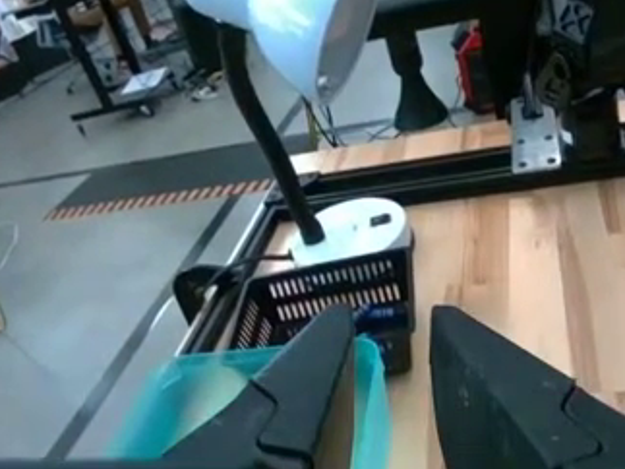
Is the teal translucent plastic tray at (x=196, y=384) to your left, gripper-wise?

yes

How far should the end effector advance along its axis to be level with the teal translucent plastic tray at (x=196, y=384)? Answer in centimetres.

32.6 cm.

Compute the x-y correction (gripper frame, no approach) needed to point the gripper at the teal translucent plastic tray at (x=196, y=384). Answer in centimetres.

12.2 cm to the left, then 23.4 cm down.

